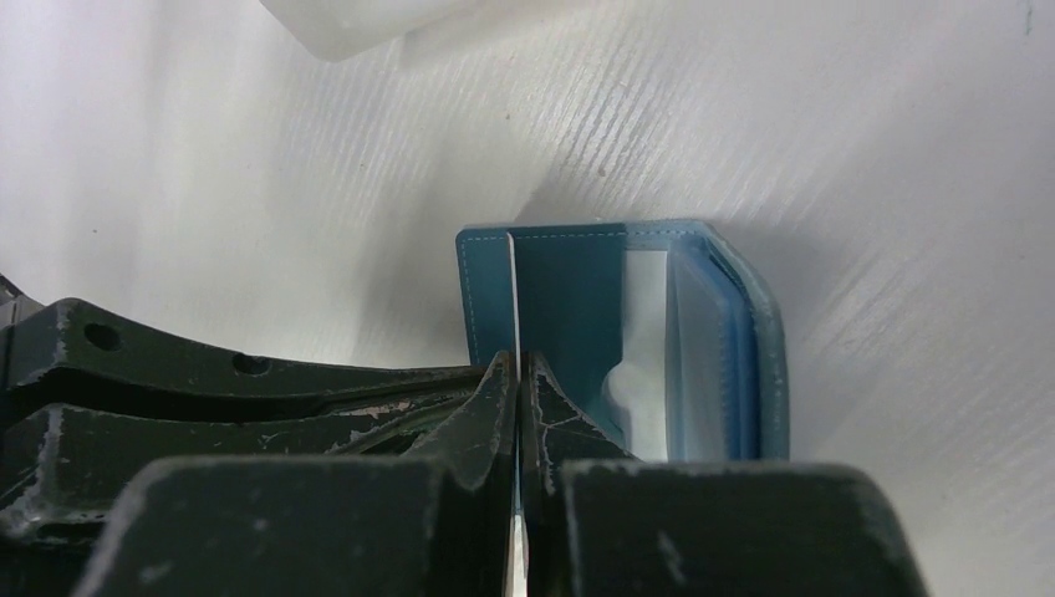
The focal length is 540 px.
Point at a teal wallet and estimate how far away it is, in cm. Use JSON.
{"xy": [551, 276], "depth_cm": 16.7}
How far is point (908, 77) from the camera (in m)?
0.123
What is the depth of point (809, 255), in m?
0.141
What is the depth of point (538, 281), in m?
0.169
